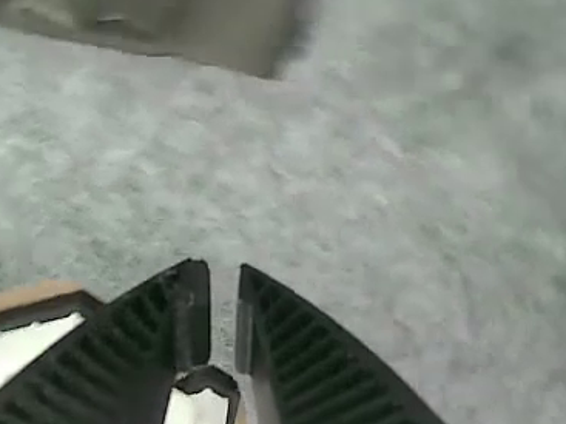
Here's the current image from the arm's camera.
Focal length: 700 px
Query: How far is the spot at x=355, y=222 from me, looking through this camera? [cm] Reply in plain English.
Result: The depth of the spot at x=355, y=222 is 20.9 centimetres.
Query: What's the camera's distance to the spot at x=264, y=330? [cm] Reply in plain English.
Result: By my estimate, the spot at x=264, y=330 is 11.6 centimetres from the camera.
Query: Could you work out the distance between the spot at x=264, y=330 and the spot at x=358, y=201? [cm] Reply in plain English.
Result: In the real scene, the spot at x=264, y=330 and the spot at x=358, y=201 are separated by 9.4 centimetres, point to point.
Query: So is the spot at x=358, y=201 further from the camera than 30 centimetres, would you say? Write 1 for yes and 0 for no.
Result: 0
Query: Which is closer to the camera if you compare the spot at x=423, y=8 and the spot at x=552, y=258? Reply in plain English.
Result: Of the spot at x=423, y=8 and the spot at x=552, y=258, nearest the camera position is the spot at x=423, y=8.
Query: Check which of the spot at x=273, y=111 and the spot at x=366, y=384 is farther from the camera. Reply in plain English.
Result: For the spot at x=273, y=111 versus the spot at x=366, y=384, the deeper object is the spot at x=273, y=111.
